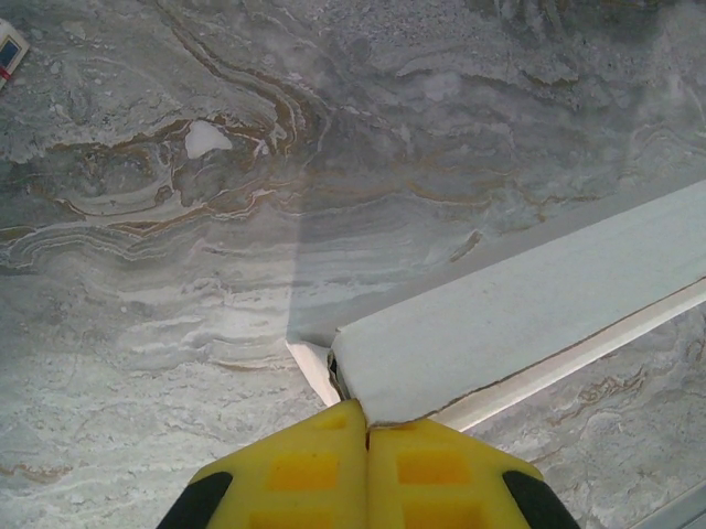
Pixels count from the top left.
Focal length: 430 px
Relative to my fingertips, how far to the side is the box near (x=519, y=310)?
3.6 centimeters right
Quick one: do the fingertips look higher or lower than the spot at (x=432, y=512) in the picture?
higher
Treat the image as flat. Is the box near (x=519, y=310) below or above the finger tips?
above
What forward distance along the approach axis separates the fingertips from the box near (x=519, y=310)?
1.8 centimeters
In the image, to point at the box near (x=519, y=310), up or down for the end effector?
up
